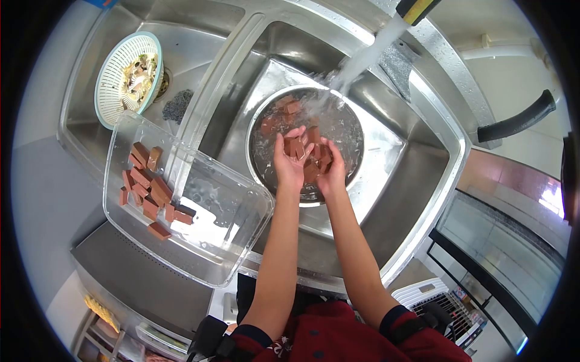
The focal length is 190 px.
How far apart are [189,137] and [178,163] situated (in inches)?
1.94

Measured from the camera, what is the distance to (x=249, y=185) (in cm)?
25.4

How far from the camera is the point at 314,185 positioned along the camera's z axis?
0.434 metres

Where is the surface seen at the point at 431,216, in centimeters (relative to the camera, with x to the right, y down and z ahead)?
(35.7, 9.5, 37.6)

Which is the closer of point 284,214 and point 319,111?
point 284,214

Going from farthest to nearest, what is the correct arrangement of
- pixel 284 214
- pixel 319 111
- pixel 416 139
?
pixel 416 139, pixel 319 111, pixel 284 214

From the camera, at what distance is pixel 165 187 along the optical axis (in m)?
0.272

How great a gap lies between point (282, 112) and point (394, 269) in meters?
0.498

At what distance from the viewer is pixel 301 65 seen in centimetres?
40.7

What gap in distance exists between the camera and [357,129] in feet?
1.306

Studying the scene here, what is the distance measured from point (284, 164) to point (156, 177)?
244 mm

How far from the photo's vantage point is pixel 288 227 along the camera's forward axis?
33.1 centimetres

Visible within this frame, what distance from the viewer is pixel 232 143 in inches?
18.20

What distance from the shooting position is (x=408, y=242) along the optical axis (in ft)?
1.302

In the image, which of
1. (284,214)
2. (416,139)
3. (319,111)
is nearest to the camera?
(284,214)

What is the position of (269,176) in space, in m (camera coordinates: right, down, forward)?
(-0.056, -0.007, 0.422)

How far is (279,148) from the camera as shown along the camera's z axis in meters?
0.351

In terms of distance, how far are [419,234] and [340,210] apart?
0.252m

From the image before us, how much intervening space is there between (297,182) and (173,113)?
37.0cm

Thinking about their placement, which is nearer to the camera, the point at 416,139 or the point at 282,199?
the point at 282,199

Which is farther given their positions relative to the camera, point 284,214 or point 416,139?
point 416,139

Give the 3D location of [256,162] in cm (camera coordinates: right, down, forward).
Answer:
(-8.2, -3.8, 40.2)

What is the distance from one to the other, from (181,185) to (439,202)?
58.6 cm
